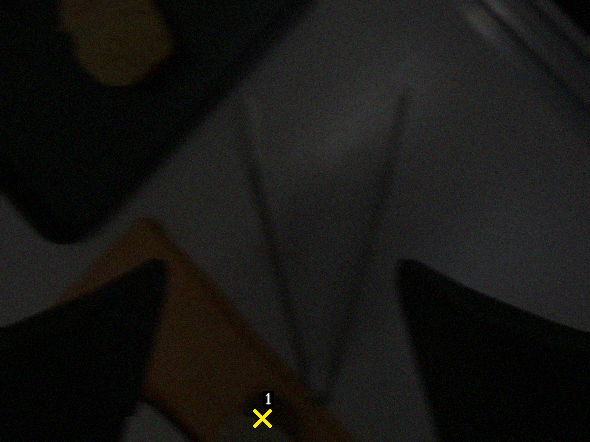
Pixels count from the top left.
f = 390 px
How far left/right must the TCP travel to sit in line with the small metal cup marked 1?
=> left by 18 millimeters
